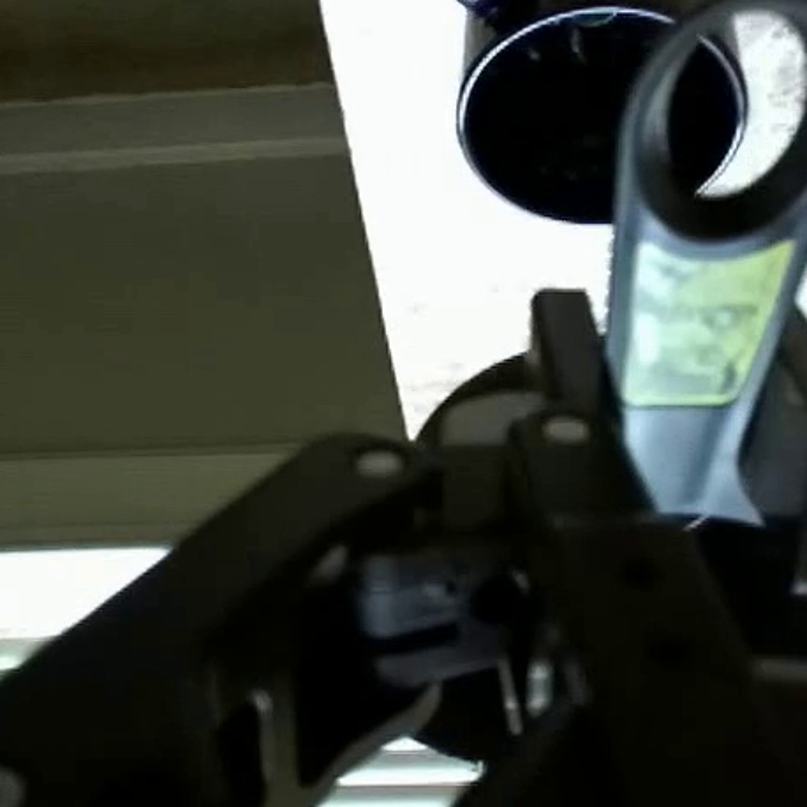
1. Scanning the photo from its right edge to its left, does the centre come before or after the small yellow label located at (700, 295)?
Options: before | after
after
2. Facing the lens head-on, would the small yellow label located at (700, 295) be off to your left or right?
Options: right | left
left
